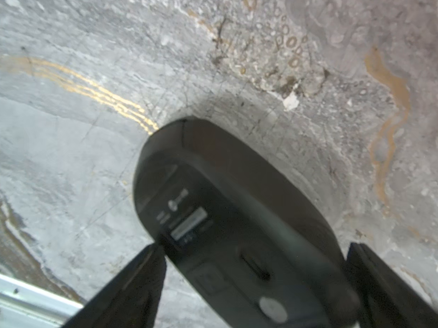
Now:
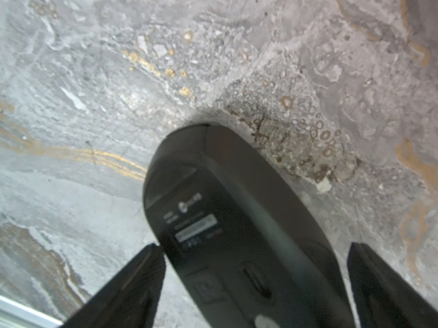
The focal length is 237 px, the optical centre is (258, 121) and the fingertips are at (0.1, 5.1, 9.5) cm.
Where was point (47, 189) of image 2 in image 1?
out of view
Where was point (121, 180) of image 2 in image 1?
[65, 96]
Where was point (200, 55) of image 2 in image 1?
out of view
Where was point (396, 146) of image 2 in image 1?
[364, 55]
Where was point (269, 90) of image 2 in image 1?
out of view
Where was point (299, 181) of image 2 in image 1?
[264, 96]
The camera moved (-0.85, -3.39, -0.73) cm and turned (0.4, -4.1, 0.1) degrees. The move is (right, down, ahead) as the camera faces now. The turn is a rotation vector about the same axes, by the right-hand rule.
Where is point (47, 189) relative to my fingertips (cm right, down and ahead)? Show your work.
In image 1: out of view, so can't triangulate
Depth by eye ≈ 11.1 cm
Right of the camera ≈ -9.9 cm
Down from the camera ≈ 3.0 cm
Offset = (right, down, depth) - fingertips = (-9.9, 3.0, 11.1) - (0.1, 5.1, 9.5) = (-10.0, -2.1, 1.6) cm
If I closed now, would that point be between the fingertips? no
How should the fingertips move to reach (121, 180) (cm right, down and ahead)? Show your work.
In image 1: (65, 96)
Lens distortion: small
Corrected for the turn = (65, 96) rotated by (-0.4, 4.1, -0.1) degrees = (92, 99)
Shift in y = 99 - 180 = -81 px
Pixels from centre = 99 - 121 = -22 px
Depth = (focal length * move down - pixels from centre * move ahead) / shift = (237 * (-3.39) - (-22) * (-0.73)) / (-81) = (-803.43 - 16.06) / (-81) = -819.49 / (-81) = 10.1 cm
Right of the camera = (x - centre x) * depth / focal length = (121 - 258) * 10.1 / 237 = -5.8 cm
Down from the camera = (y - centre y) * depth / focal length = (180 - 121) * 10.1 / 237 = 2.5 cm
Offset = (right, down, depth) - fingertips = (-5.8, 2.5, 10.1) - (0.1, 5.1, 9.5) = (-5.9, -2.6, 0.6) cm
If I closed now, would that point be between the fingertips? no
